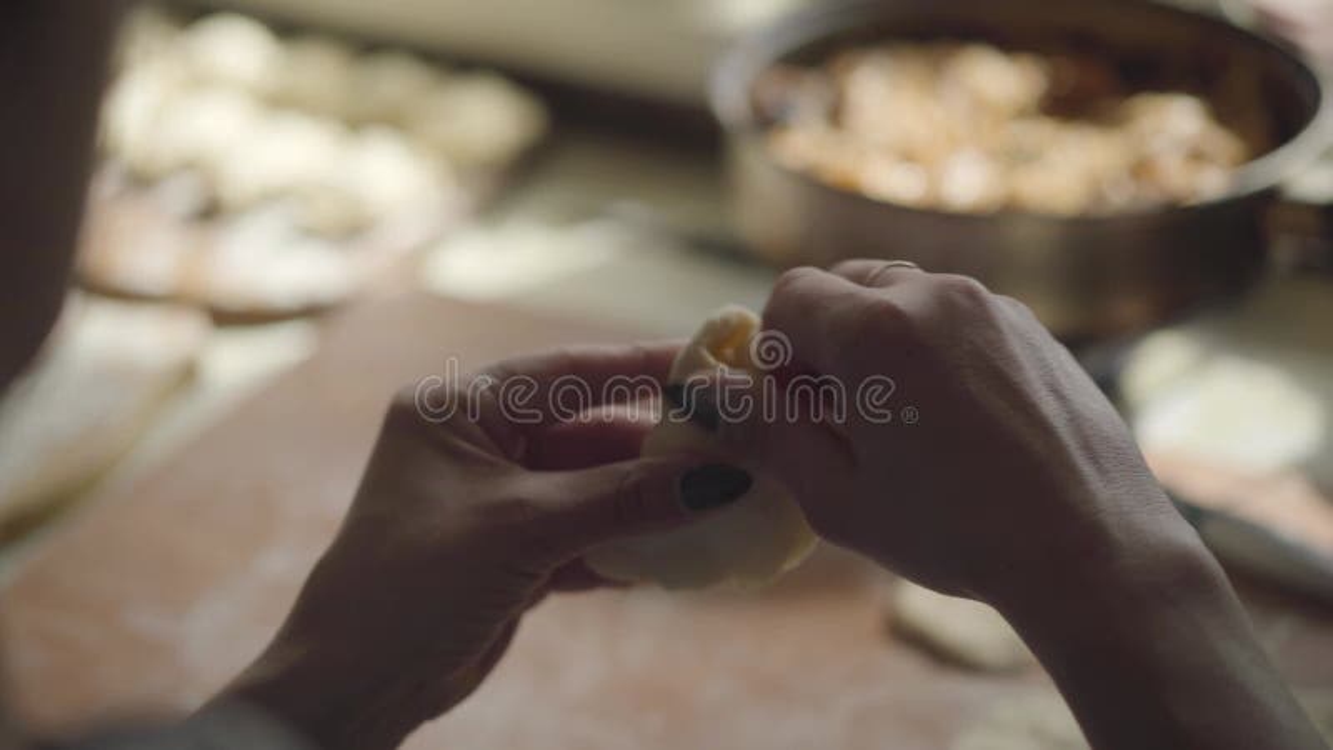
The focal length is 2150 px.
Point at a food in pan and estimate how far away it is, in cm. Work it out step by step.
Location: (995, 132)
Opposite edges: (755, 102), (1255, 152)
Apparent size = √((1255 - 755)² + (152 - 102)²) = 502 px
Real size ≈ 21.3 cm
Depth = focal length × real size / apparent size = 2150 × 21.3 / 502 = 91.2 cm
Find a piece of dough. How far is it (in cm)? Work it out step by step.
Location: (733, 527)
Opposite edges: (707, 584), (727, 307)
Apparent size = √((727 - 707)² + (584 - 307)²) = 278 px
Real size ≈ 8.5 cm
Depth = focal length × real size / apparent size = 2150 × 8.5 / 278 = 65.7 cm
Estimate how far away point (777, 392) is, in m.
0.595
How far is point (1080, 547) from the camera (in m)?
0.532
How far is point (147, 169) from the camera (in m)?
1.159
